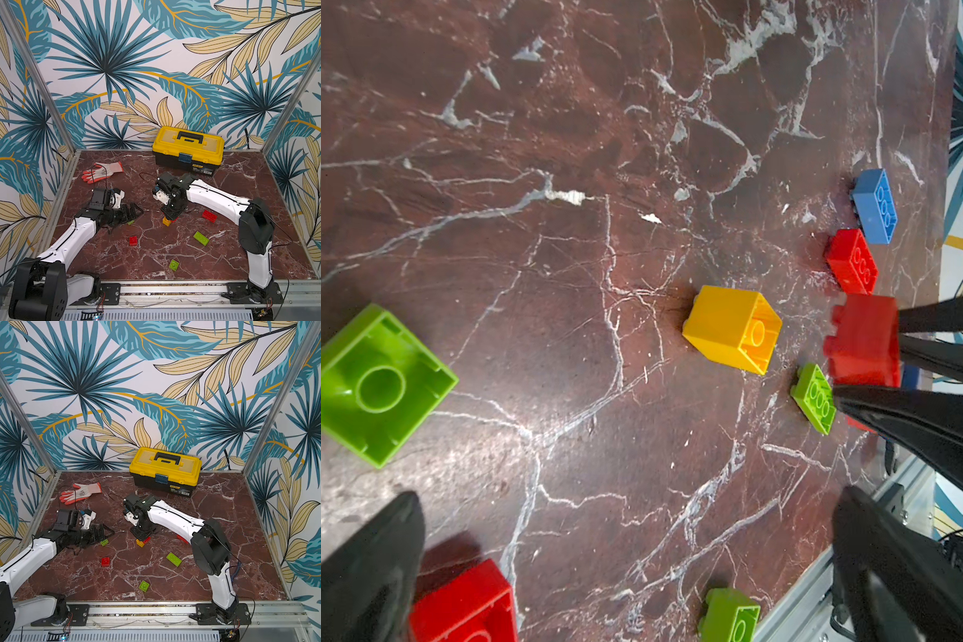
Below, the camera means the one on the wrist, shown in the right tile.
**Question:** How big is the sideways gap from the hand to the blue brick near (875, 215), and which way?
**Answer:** 23.2 cm right

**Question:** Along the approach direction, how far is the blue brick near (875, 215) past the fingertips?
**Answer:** 31.0 cm

